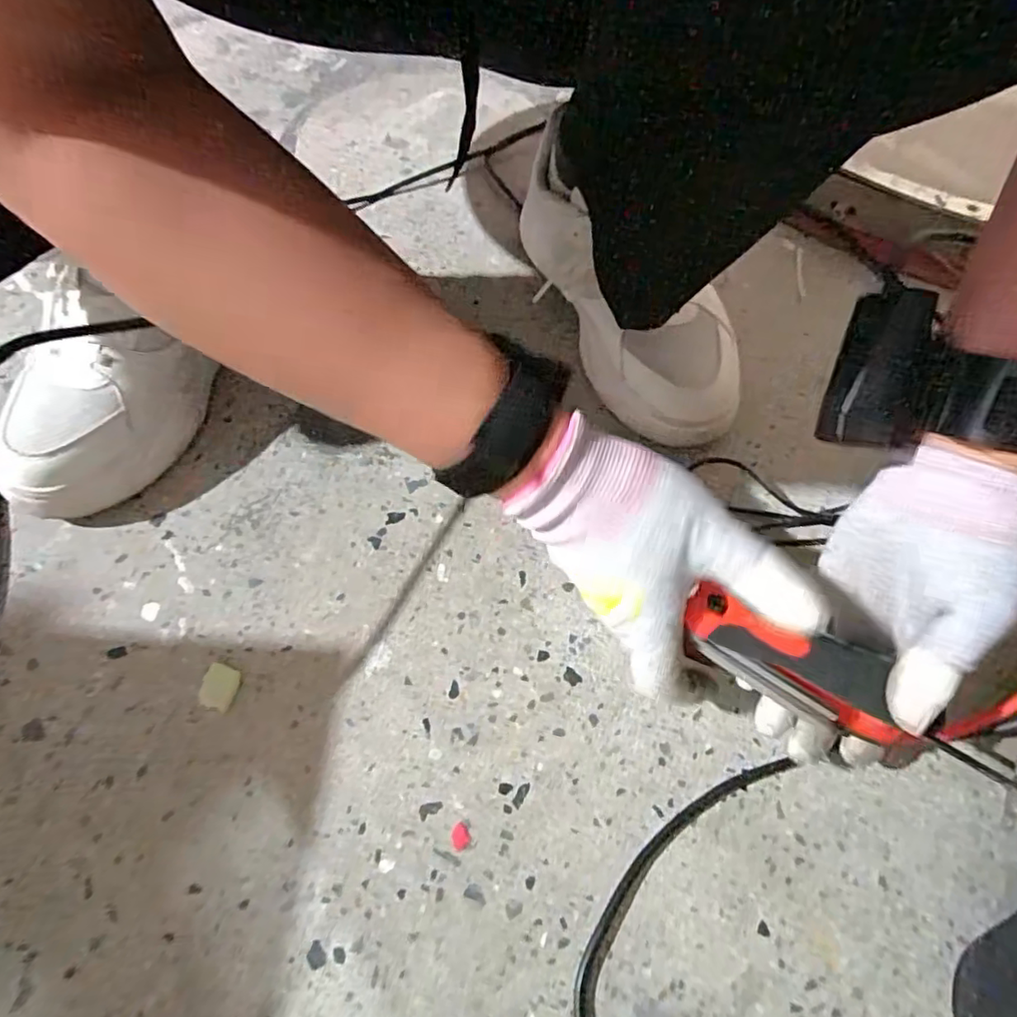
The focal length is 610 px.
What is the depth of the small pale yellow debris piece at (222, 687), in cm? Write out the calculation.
Edge pixels: (229, 665), (208, 709)
Real span ≈ 2.7 cm
Span in pixels = √((229 - 208)² + (709 - 665)²) = 49 px
Distance = focal length × real span / span in pixels = 610 × 2.7 / 49 = 33.6 cm
